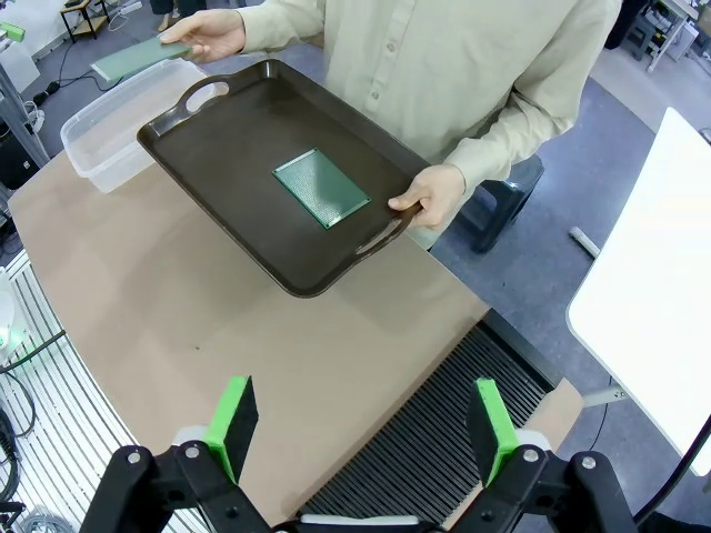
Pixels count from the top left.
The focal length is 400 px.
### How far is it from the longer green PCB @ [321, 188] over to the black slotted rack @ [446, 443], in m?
The Euclidean distance from the longer green PCB @ [321, 188] to the black slotted rack @ [446, 443] measures 0.432 meters.

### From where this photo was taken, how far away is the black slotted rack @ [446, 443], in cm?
The camera is separated from the black slotted rack @ [446, 443] by 57.9 centimeters.

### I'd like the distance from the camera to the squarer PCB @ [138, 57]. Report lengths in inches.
The depth of the squarer PCB @ [138, 57] is 15.9 inches.

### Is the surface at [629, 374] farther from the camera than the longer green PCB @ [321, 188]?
yes

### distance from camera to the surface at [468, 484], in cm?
The camera sees the surface at [468, 484] at a depth of 55.6 centimeters.

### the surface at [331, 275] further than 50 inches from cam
no

